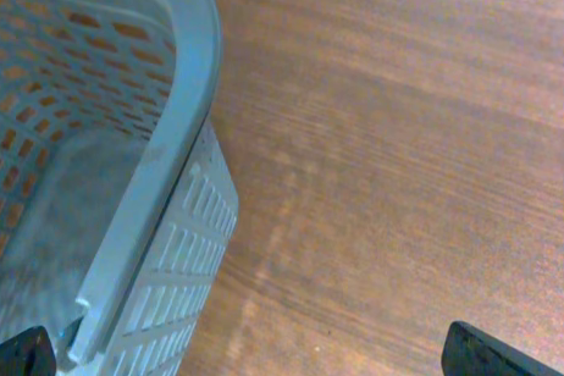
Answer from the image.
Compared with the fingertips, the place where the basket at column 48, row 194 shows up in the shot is higher.
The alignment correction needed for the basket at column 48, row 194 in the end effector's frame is 9.0 inches left and 4.4 inches down.
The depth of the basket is 17.4 inches.
